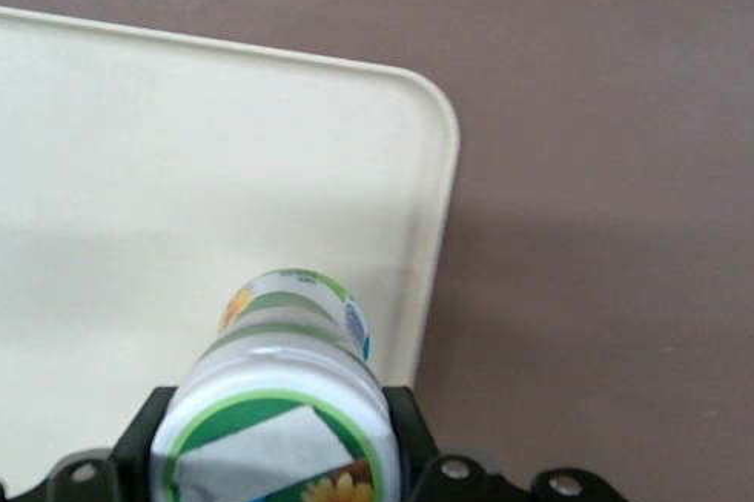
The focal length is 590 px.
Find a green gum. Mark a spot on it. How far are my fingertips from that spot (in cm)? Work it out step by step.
Where the fingertips would meet: pixel (284, 406), depth ≈ 15.5 cm
Green gum: pixel (283, 449), depth ≈ 12.3 cm
Ahead = object depth − fingertip depth = 12.3 − 15.5 = -3.2 cm
Right of the fingertips ≈ 0.2 cm
Down from the fingertips ≈ -0.2 cm
Total distance = √(ahead² + right² + down²) = √((-3.2)² + 0.2² + (-0.2)²) = 3.2 cm
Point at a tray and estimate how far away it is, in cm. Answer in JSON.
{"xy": [9, 204], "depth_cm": 29.5}
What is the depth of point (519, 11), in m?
0.281
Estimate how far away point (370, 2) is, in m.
0.280
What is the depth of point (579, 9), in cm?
28.1
